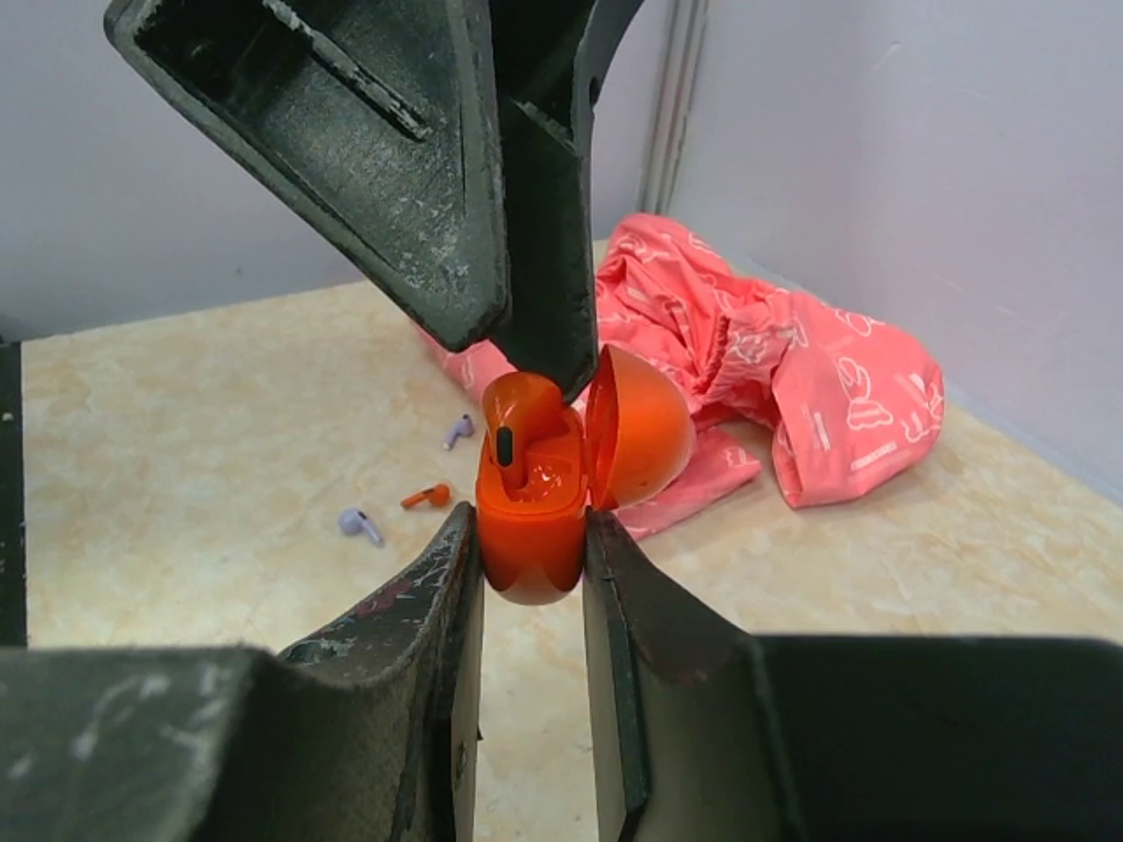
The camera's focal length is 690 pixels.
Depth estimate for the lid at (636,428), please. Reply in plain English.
It's roughly 11.8 cm from the lens.
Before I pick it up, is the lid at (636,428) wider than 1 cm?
yes
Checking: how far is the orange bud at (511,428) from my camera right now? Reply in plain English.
I'd estimate 12.2 cm.
